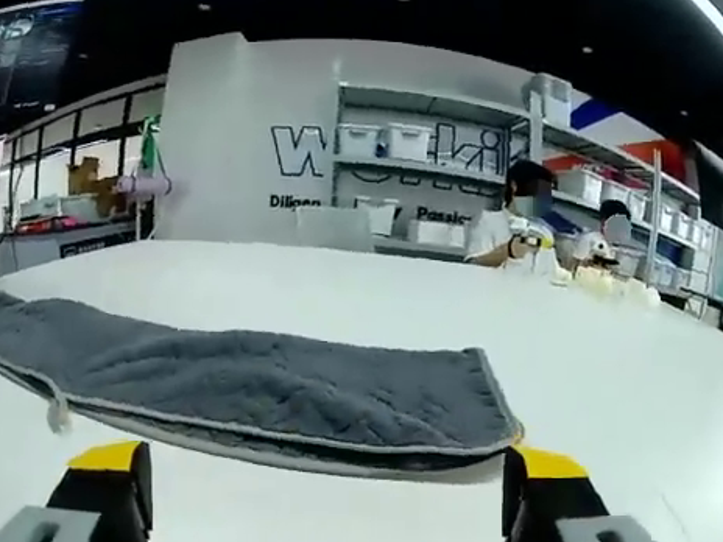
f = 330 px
depth separation the spot at pixel <95, 387> to the spot at pixel <201, 292>: 0.36 m
depth separation the spot at pixel <211, 424> to the spot at pixel <144, 81>: 2.69 m
depth separation the spot at pixel <245, 70> to the spot at pixel <103, 165>: 0.63 m
